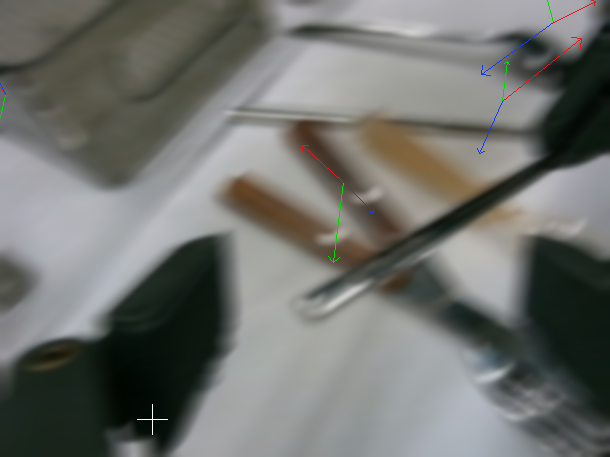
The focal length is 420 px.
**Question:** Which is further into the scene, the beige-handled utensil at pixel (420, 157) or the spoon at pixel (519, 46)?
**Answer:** the spoon

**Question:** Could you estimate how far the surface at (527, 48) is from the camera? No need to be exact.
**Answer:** 24 centimetres

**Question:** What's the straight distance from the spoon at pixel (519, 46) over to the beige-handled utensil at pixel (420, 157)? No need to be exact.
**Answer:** 11 centimetres

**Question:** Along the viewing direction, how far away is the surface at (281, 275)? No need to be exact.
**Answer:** 19 centimetres

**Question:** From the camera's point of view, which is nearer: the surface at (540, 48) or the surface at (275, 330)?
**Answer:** the surface at (275, 330)

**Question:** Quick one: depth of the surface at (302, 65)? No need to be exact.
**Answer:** 26 centimetres

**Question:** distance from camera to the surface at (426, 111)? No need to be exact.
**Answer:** 23 centimetres

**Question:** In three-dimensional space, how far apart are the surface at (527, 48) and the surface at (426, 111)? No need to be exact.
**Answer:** 8 centimetres

